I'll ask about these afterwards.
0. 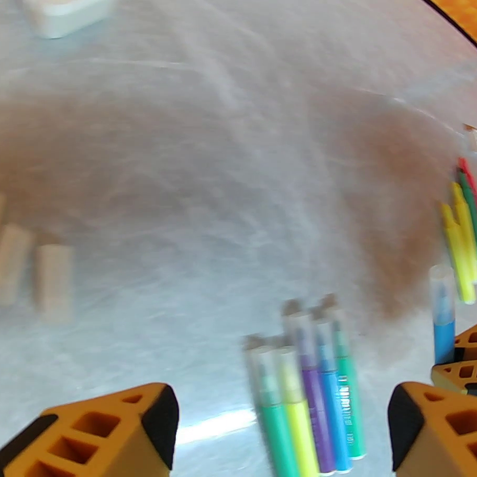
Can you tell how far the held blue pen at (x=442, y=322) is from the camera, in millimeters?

191 mm

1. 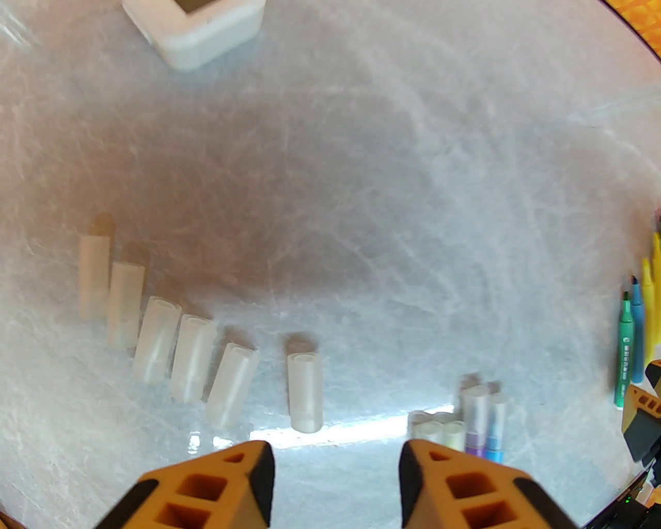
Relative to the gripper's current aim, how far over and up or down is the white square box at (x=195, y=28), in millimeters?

47 mm to the left, 128 mm up

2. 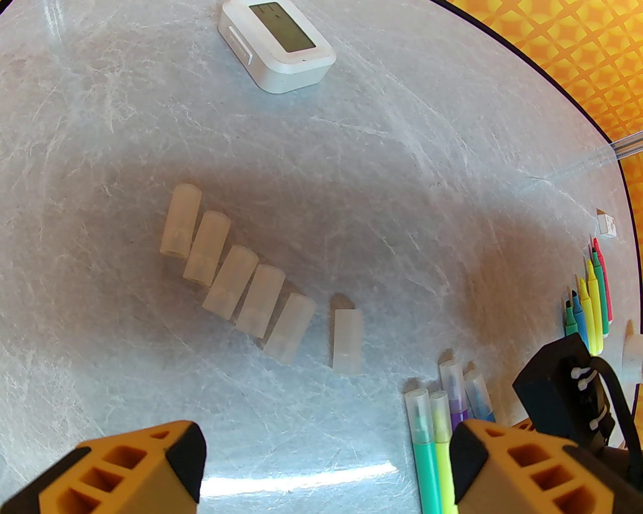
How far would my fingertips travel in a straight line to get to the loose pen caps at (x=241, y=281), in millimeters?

94 mm

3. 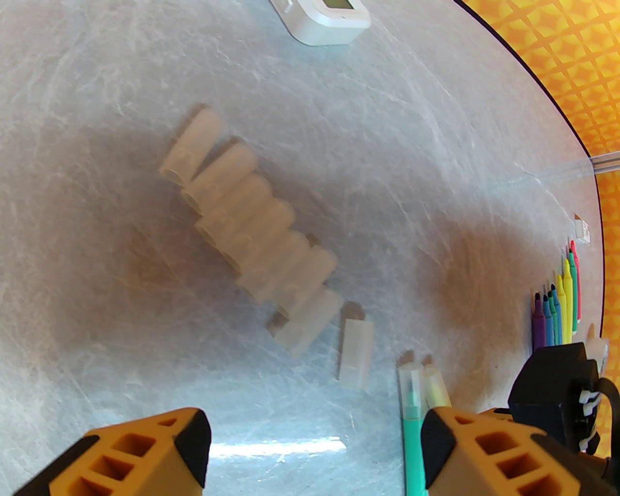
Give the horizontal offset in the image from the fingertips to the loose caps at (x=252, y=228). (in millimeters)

16 mm to the left

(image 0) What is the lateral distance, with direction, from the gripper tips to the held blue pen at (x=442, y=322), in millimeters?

111 mm to the right

